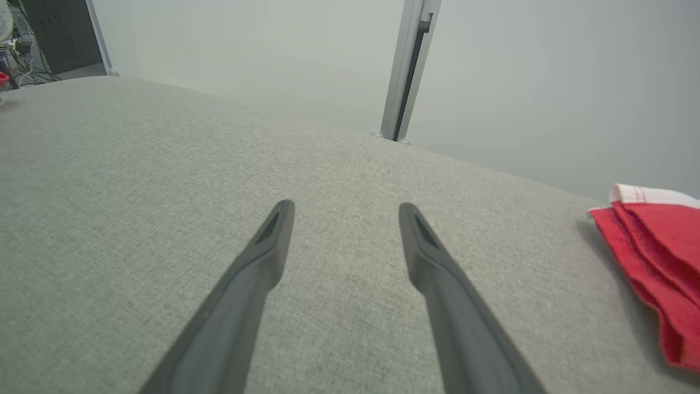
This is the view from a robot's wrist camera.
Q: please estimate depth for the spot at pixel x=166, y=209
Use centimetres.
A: 18.1 centimetres
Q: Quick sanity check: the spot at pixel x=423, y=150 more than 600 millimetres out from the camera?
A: no
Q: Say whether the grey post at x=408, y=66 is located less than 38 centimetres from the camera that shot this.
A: no
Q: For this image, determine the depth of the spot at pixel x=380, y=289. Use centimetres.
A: 15.0 centimetres
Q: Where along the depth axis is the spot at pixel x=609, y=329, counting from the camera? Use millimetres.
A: 146 millimetres
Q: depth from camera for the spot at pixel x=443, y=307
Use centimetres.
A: 6.8 centimetres
